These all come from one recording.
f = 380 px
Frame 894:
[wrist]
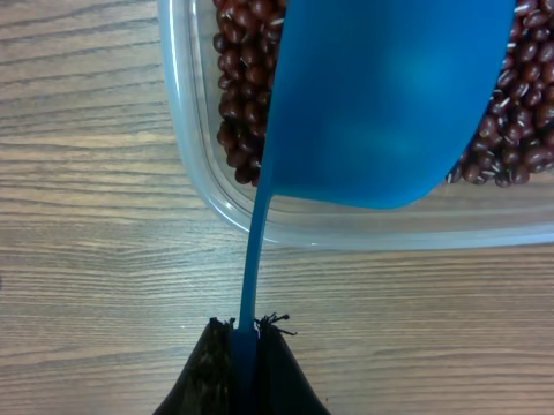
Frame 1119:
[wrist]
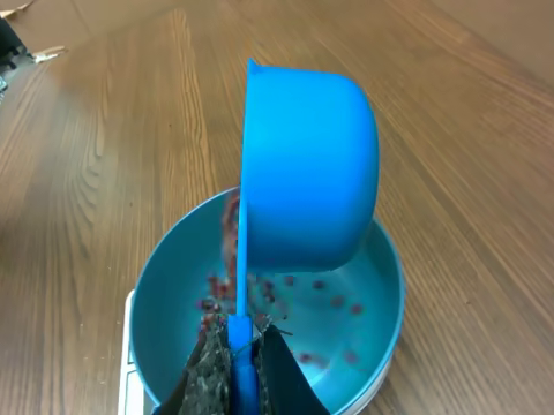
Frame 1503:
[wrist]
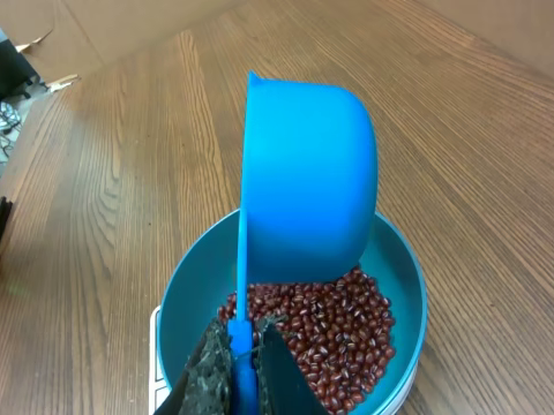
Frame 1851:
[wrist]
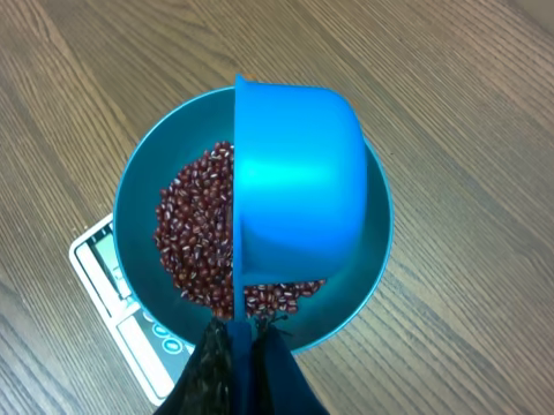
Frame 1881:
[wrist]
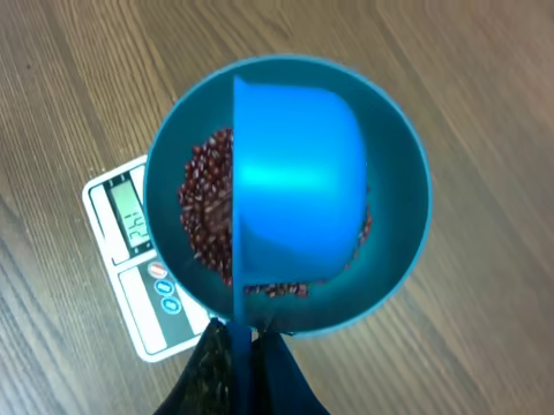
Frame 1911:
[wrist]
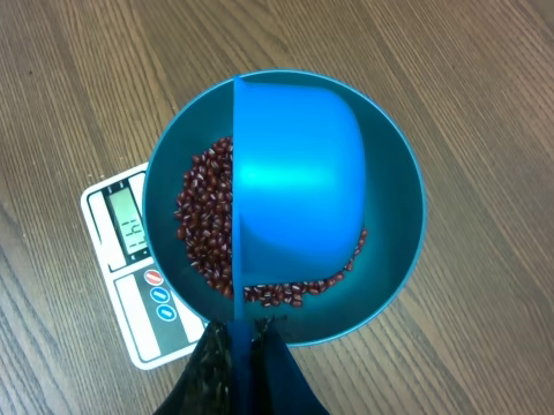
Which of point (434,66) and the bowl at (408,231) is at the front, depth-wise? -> The bowl at (408,231).
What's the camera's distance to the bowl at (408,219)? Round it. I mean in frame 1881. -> 23cm.
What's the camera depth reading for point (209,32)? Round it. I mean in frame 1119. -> 71cm.
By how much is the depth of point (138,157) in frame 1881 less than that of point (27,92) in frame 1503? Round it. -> 322cm.
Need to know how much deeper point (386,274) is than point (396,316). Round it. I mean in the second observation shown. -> 3cm.
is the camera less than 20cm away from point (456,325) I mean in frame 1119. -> No.
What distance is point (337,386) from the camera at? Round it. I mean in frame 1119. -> 25cm.
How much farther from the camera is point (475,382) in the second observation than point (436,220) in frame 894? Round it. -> 4cm.
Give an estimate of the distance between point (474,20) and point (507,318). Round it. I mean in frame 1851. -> 28cm.
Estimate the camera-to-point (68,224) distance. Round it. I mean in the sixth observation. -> 31cm.
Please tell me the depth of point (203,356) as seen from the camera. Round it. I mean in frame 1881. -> 7cm.
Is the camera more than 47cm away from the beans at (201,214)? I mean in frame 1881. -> No.
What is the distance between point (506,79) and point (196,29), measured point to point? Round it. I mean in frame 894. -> 13cm.
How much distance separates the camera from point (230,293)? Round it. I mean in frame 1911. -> 25cm.
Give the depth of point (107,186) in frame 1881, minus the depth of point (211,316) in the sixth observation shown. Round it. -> 8cm.
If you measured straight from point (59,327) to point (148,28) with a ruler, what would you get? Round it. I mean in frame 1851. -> 30cm.
